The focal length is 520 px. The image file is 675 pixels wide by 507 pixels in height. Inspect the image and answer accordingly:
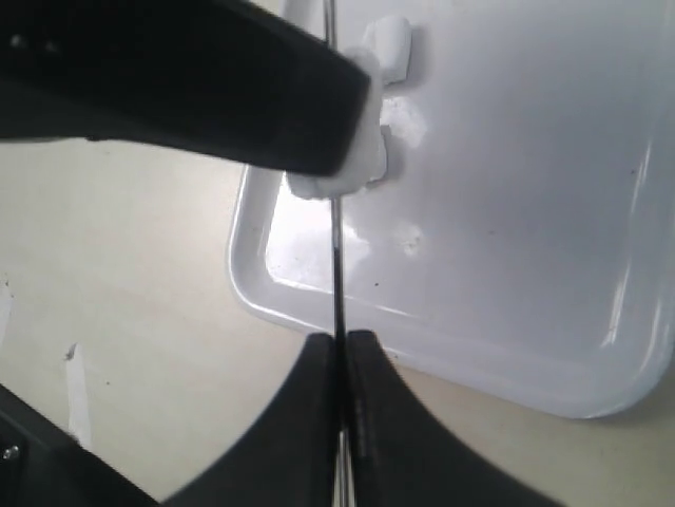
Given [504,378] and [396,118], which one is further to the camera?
[396,118]

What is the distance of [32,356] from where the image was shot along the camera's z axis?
37.7 centimetres

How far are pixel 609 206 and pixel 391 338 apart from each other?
0.097 metres

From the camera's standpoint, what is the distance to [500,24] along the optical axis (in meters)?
0.215

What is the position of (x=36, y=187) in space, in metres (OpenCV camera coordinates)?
(-0.234, -0.035, 0.411)

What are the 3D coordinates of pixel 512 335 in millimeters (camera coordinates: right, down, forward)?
(66, 39, 195)

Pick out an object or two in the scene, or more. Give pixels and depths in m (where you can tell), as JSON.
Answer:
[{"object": "tray", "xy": [506, 211], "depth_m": 0.203}, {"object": "skewer", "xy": [338, 270]}]

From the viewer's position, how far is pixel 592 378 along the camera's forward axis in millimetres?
176

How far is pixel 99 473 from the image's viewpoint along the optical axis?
318 millimetres

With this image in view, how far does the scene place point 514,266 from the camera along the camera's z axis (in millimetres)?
199

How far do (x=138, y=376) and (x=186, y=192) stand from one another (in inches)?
4.44

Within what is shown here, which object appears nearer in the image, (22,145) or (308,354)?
(308,354)

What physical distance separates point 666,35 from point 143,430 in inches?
12.31

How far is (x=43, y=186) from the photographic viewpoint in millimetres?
405

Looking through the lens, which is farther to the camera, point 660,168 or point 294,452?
point 660,168

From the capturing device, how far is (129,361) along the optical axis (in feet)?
1.043

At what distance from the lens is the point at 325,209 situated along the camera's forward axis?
9.92 inches

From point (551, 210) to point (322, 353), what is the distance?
127 mm
